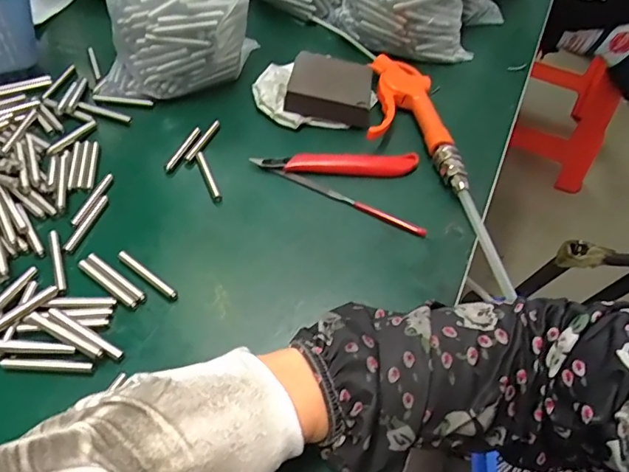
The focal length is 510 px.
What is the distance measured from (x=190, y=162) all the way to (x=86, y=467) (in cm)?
30.6

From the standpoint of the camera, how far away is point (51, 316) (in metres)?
0.34

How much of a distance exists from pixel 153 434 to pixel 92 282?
18.6cm

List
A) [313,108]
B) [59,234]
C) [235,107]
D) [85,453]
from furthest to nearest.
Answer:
[235,107] → [313,108] → [59,234] → [85,453]

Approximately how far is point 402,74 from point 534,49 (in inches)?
7.39

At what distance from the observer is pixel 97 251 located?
388 millimetres

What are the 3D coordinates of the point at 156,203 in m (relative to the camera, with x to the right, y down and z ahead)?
(-0.136, -0.028, 0.437)

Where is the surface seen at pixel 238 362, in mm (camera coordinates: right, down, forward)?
(-40, 68, 270)

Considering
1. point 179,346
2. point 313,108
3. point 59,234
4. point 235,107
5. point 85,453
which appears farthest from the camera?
point 235,107

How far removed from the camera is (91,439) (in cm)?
21.4

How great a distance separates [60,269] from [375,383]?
0.826ft

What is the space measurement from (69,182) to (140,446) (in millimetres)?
285

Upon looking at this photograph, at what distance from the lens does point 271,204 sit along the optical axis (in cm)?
44.3

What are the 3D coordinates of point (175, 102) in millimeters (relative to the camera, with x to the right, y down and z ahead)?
(-151, -145, 548)

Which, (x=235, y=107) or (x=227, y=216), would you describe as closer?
(x=227, y=216)

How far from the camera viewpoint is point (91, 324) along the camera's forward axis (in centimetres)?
34.5

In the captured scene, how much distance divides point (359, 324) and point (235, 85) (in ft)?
1.18

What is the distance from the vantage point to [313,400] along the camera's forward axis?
262 mm

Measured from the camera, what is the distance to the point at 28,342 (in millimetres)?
333

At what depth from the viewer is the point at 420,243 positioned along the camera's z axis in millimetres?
422

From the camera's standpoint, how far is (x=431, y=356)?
0.28 meters

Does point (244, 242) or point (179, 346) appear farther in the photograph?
point (244, 242)

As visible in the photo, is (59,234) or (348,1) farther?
(348,1)
